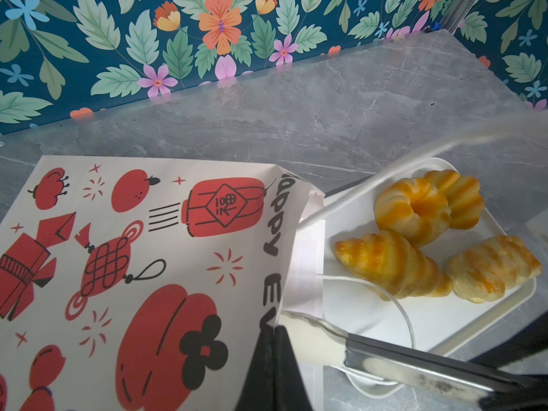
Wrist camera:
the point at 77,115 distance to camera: 38.4 cm
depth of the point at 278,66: 47.9 cm
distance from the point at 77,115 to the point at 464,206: 60.6 cm
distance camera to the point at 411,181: 31.7 cm
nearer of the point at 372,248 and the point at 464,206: The point at 372,248
